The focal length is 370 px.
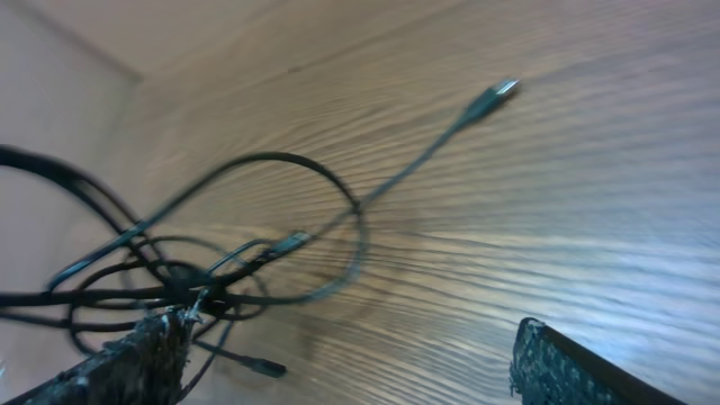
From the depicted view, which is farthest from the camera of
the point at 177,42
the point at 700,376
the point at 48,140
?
the point at 48,140

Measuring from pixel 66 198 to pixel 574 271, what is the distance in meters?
1.012

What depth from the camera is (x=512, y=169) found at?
0.239 meters

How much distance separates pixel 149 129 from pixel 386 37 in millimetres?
585

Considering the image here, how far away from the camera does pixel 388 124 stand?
32.3cm

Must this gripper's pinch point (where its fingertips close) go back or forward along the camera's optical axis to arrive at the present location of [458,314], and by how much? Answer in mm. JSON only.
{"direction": "forward", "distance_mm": 131}

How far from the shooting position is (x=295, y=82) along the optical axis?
449 mm

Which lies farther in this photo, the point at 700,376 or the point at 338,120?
the point at 338,120

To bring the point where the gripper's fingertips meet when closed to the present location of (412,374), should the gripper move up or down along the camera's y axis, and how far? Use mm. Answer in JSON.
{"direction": "down", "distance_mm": 75}

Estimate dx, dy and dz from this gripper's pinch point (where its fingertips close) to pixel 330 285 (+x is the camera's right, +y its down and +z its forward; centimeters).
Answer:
(-2.2, 3.4, 20.2)

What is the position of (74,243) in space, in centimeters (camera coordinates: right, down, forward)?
(-59.1, 9.0, 75.7)

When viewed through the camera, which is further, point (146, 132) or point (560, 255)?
point (146, 132)

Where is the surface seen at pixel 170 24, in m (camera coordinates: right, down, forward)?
(-0.359, -0.339, 0.696)

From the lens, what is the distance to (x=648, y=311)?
17.2cm

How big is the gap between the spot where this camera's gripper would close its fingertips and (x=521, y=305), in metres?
0.147

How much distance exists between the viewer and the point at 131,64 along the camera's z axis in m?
0.868

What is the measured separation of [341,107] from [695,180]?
281mm

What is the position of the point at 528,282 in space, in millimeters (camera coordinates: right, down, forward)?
(98, 47, 208)

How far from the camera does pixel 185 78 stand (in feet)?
2.361

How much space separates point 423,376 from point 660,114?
0.202 m

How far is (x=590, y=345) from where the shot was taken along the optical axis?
181 millimetres

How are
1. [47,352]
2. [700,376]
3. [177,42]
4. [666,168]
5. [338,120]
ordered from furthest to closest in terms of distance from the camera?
[177,42] → [47,352] → [338,120] → [666,168] → [700,376]

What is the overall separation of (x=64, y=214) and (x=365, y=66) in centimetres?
83.4

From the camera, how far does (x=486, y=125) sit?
0.262 meters

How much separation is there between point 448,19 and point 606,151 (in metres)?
0.188

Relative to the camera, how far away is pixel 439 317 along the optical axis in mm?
233

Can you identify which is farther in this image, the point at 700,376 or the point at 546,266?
the point at 546,266
